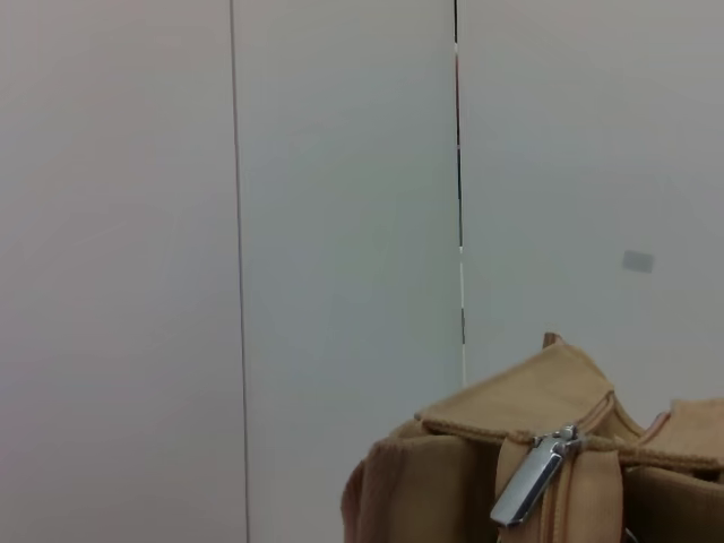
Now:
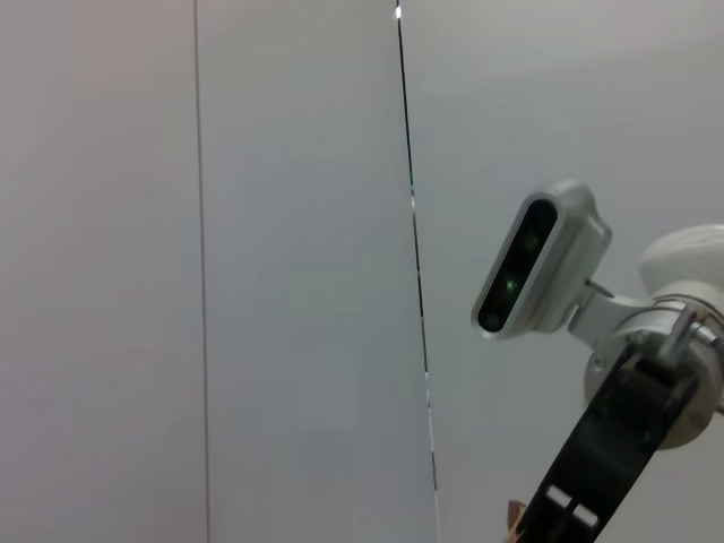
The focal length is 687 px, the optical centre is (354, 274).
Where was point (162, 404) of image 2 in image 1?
[195, 232]
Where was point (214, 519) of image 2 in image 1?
[247, 348]
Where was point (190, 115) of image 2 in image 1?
out of view
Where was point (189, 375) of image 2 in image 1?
[221, 206]
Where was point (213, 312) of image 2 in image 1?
[245, 145]
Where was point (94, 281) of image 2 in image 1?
[122, 97]
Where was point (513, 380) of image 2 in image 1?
[549, 238]
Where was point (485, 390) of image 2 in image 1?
[520, 248]
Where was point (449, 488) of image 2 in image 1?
[477, 342]
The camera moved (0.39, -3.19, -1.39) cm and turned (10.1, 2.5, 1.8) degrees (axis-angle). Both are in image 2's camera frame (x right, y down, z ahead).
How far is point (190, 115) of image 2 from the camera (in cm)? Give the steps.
Same point in image 1: out of view, so can't triangulate
Depth ≈ 53.6 cm
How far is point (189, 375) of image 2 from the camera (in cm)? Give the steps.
Same point in image 1: (221, 206)
Lens distortion: small
Corrected for the turn = (221, 206) rotated by (-10.1, -2.5, -1.8) degrees = (190, 332)
Shift in y = 332 - 375 = -43 px
Pixels from centre = 332 - 274 = 58 px
Depth = (focal length × move down - pixels from centre × move ahead) / shift = (687 × (-3.19) - 58 × (-1.39)) / (-43) = (-2191.53 - (-80.62)) / (-43) = -2110.91 / (-43) = 49.1 cm
